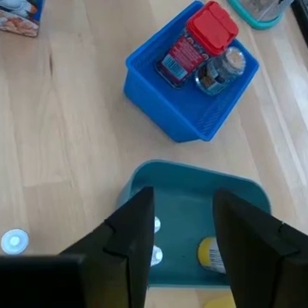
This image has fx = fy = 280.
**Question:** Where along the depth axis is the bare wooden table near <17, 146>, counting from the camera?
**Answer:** Looks like 252 millimeters.

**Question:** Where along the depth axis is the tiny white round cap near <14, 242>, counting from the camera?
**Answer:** Looks like 193 millimeters.

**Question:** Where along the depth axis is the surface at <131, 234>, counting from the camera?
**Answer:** Looks like 68 millimeters.

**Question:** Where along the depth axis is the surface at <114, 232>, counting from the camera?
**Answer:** Looks like 69 millimeters.

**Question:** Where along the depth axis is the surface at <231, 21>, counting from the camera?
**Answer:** Looks like 305 millimeters.

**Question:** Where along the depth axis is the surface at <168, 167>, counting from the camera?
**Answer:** Looks like 252 millimeters.

